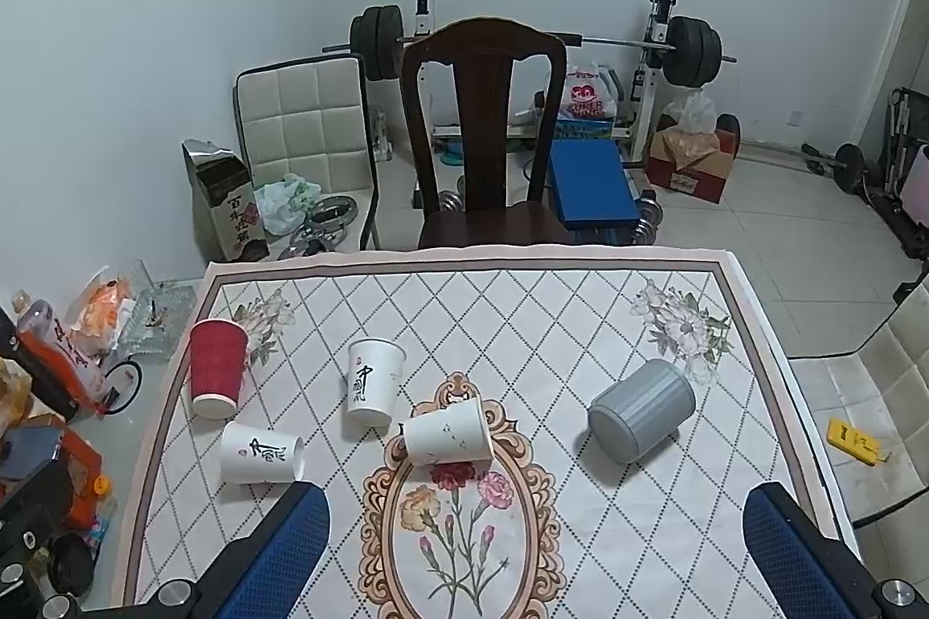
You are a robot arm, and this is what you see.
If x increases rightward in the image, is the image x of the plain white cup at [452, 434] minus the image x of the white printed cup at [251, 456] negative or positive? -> Positive.
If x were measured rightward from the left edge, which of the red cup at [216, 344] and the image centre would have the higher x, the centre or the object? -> The centre.
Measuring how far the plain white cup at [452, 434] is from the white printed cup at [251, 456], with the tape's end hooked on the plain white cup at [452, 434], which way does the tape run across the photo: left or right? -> Left.
